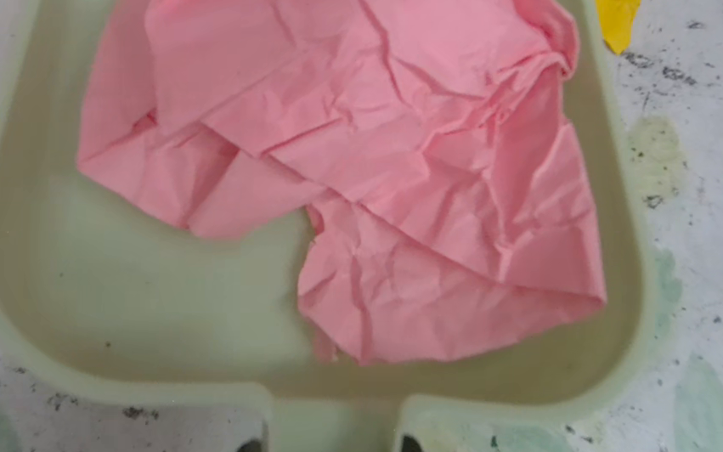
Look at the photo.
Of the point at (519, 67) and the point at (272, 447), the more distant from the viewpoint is the point at (519, 67).
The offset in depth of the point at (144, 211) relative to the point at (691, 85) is -10.3 centimetres.
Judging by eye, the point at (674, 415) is 18.5 centimetres from the camera.
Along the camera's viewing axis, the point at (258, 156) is 11.5 centimetres out.
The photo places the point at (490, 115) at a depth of 12.5 centimetres.
